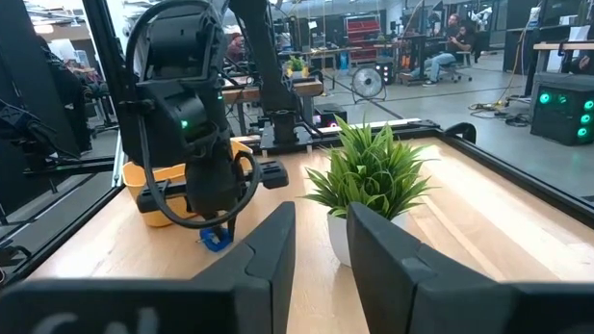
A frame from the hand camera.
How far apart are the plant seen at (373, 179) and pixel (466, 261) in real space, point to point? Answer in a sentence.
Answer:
I get 15.0 centimetres.
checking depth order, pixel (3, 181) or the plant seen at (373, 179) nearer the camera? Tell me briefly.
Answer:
The plant seen at (373, 179), I think.
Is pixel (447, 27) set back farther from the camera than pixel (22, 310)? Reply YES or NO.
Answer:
YES
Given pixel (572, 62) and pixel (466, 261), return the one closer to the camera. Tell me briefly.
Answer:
Pixel (466, 261), I think.
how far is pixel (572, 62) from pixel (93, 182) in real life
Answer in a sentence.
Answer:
I get 285.5 centimetres.
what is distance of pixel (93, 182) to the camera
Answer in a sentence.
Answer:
It's about 69.1 centimetres away.
